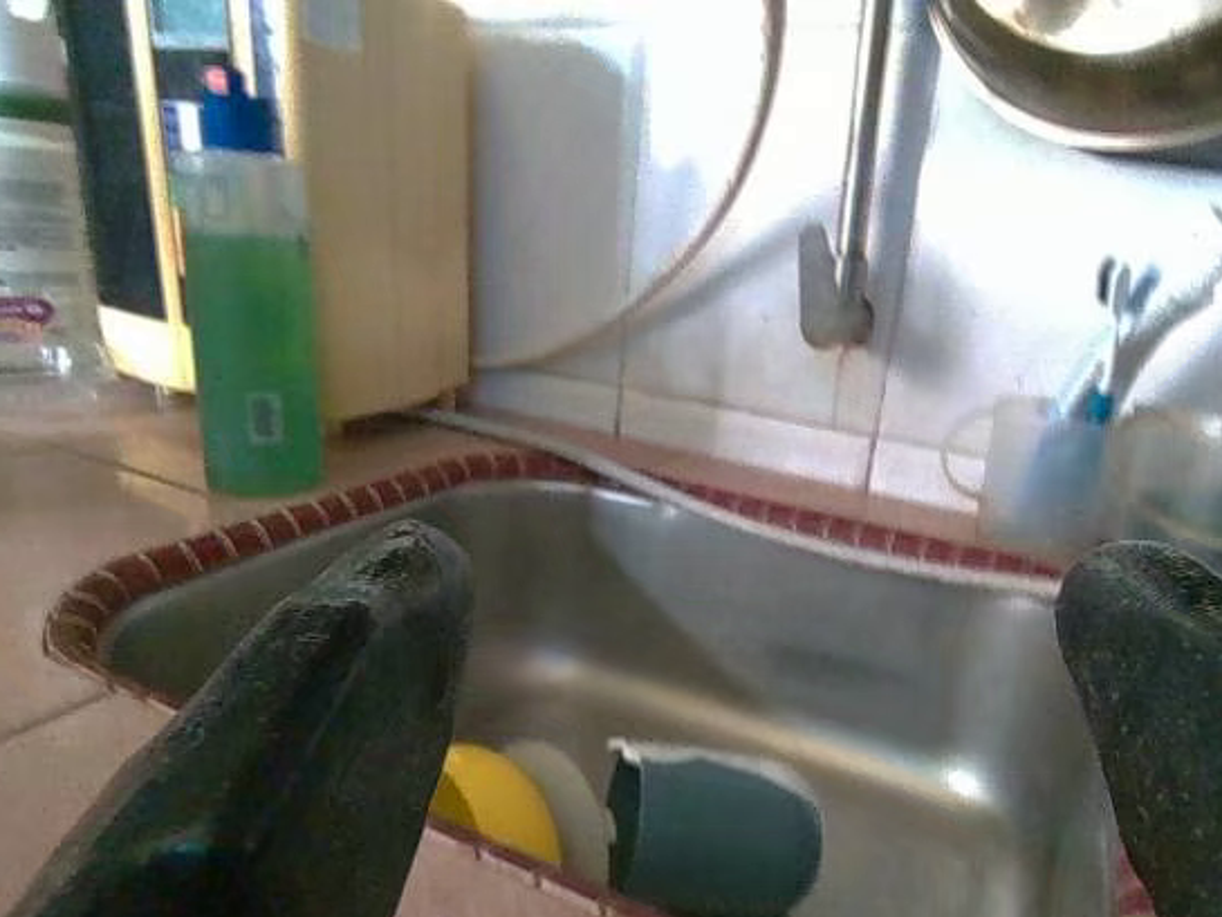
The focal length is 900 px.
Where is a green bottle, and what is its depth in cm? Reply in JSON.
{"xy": [243, 196], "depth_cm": 42.3}
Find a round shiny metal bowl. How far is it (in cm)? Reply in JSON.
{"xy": [1084, 72], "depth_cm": 42.5}
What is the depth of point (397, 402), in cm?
58.7
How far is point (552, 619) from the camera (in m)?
0.586
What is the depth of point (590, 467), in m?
0.571
